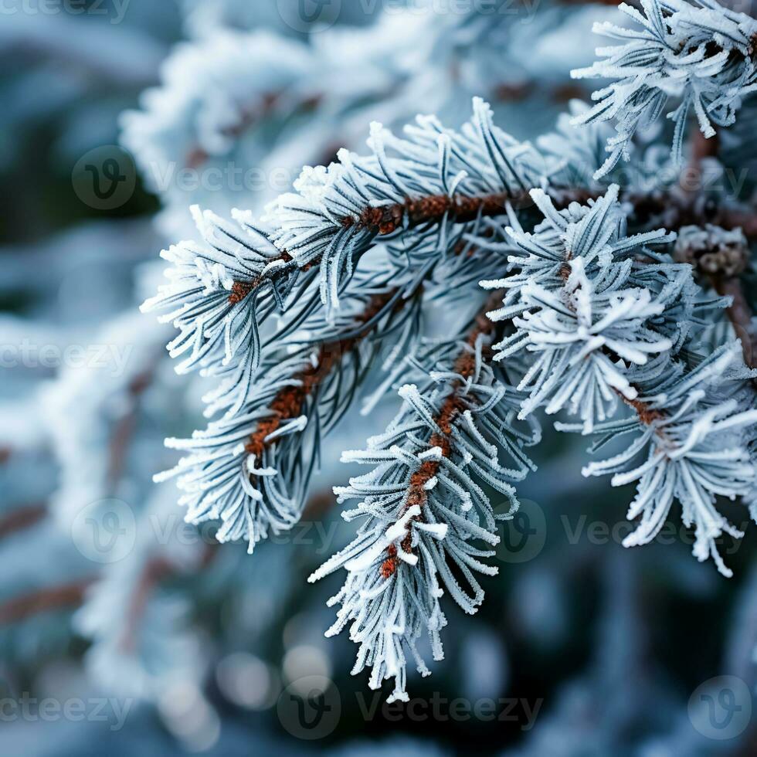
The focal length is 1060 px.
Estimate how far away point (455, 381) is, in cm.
26.5
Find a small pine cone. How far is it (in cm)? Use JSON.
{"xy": [713, 250], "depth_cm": 28.2}
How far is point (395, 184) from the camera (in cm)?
26.0
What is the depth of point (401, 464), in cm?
25.2
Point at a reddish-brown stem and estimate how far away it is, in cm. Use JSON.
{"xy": [444, 426], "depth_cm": 25.6}
